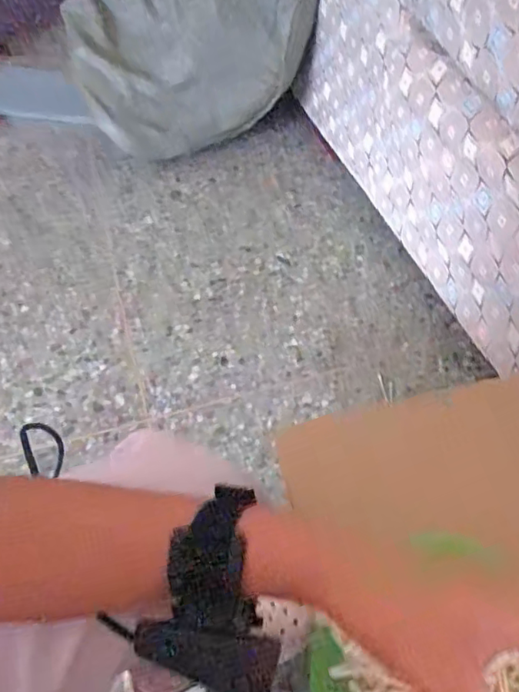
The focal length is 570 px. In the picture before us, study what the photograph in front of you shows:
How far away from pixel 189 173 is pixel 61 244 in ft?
1.143

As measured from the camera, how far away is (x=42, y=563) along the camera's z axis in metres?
0.303

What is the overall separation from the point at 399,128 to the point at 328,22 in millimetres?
349

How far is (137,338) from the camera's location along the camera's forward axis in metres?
1.110

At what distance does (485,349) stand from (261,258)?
1.686ft

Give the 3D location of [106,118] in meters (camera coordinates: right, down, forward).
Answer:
(-0.378, -0.567, 1.438)

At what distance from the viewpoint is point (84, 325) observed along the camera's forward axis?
1140 mm

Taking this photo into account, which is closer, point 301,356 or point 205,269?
point 301,356

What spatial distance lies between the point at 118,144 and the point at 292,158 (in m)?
0.446

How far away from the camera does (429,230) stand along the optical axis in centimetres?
104.0

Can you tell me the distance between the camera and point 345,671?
0.339 m

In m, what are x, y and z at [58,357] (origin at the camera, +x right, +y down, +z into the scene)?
(-0.372, 0.019, 1.094)

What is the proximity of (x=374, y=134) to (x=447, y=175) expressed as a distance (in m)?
0.276

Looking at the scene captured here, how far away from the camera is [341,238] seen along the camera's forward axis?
125.4 centimetres

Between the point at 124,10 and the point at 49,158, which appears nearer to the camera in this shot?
the point at 124,10

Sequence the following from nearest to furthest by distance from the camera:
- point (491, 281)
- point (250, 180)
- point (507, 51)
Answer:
point (507, 51), point (491, 281), point (250, 180)

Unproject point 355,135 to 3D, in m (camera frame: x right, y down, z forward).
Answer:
(0.210, -0.459, 1.221)

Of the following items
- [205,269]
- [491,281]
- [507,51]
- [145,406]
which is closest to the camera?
[507,51]

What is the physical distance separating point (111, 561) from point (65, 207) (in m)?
1.127

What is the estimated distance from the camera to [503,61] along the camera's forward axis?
0.732 metres

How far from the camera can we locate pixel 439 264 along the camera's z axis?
1.042m

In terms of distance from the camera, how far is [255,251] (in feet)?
4.094
